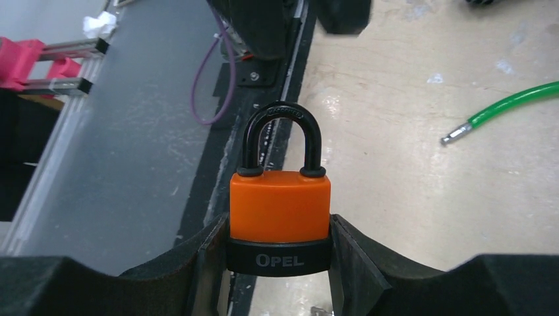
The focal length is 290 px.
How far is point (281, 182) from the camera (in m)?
0.116
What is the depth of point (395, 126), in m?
0.354
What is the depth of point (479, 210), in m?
0.290
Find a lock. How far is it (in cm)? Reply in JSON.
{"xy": [280, 240], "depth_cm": 11.6}
